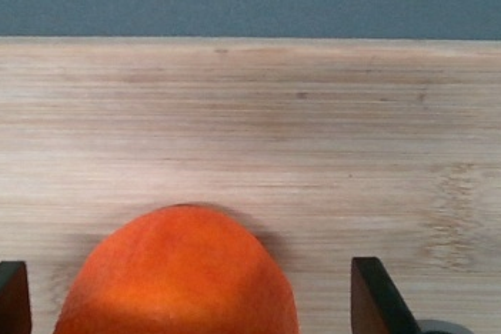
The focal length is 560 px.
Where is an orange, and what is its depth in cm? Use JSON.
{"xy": [176, 329], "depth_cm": 12.8}
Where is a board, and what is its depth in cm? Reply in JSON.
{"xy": [474, 164], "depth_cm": 16.6}
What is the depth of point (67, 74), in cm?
16.4
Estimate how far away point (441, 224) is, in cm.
17.1
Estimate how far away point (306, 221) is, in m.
0.172
